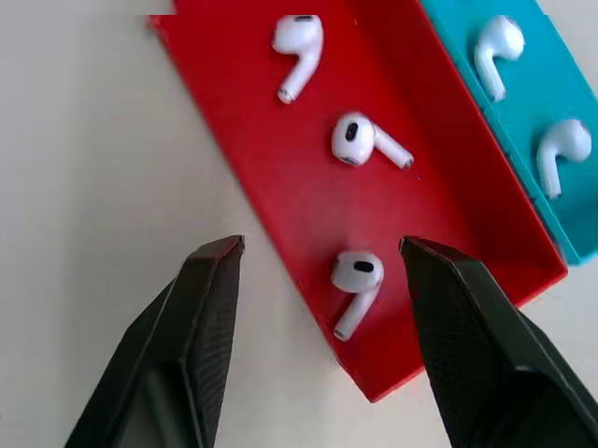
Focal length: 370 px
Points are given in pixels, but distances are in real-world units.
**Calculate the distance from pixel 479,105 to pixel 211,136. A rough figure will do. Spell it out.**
one hundred twenty-eight millimetres

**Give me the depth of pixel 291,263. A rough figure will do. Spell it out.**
one hundred sixty-seven millimetres

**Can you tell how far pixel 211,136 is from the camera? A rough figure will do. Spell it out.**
one hundred sixty-eight millimetres

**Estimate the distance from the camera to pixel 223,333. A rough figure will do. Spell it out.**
seventy-nine millimetres

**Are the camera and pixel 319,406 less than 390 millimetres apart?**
yep

